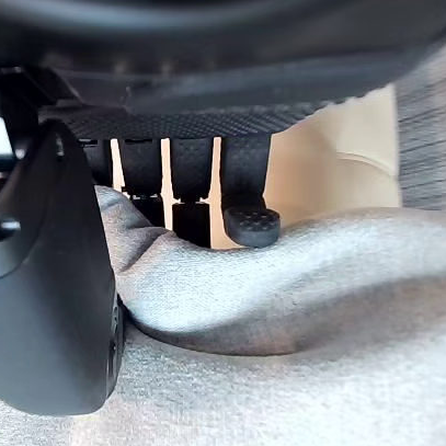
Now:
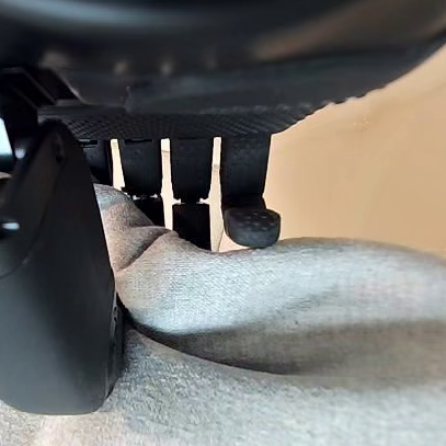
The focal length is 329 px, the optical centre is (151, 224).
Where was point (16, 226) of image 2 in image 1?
on the gripper
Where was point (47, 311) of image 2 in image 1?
on the gripper
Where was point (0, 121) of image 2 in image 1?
on the gripper
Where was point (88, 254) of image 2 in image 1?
on the gripper
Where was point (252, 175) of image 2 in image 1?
on the gripper
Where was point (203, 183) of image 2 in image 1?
on the gripper
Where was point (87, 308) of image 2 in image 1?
on the gripper
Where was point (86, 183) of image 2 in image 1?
on the gripper
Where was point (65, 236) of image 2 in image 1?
on the gripper
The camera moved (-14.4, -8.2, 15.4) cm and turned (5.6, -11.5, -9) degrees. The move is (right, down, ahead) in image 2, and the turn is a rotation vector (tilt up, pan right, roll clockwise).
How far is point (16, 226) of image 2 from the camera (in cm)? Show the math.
In image 1: it moves with the camera, so can't triangulate
Depth by eye ≈ 5.0 cm
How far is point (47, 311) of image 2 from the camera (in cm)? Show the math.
In image 1: it moves with the camera, so can't triangulate
Depth by eye ≈ 6.0 cm
